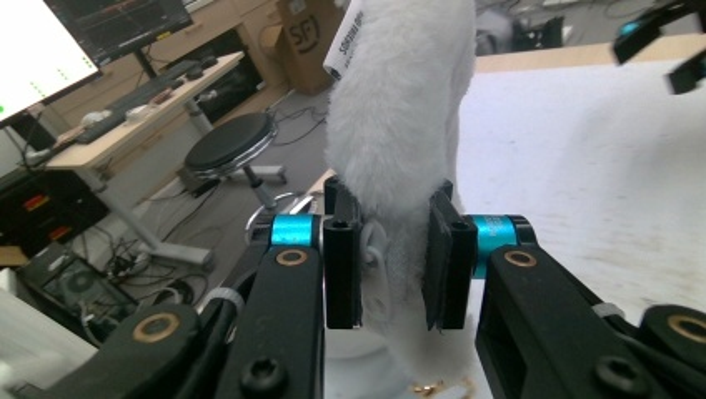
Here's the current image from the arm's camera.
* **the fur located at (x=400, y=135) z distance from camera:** 9.6 cm.
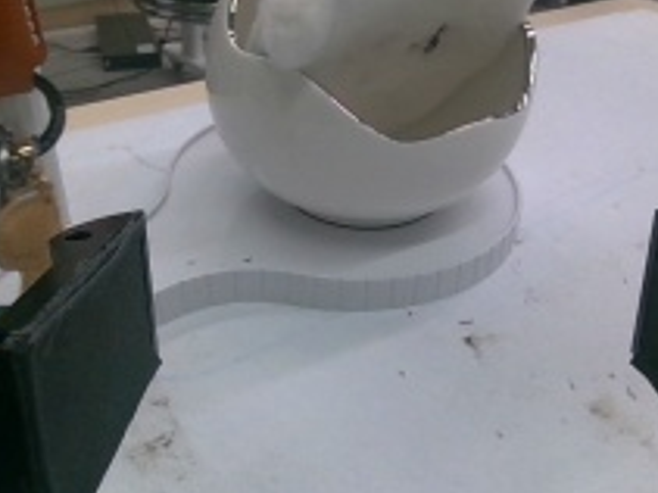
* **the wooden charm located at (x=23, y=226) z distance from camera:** 21.3 cm.
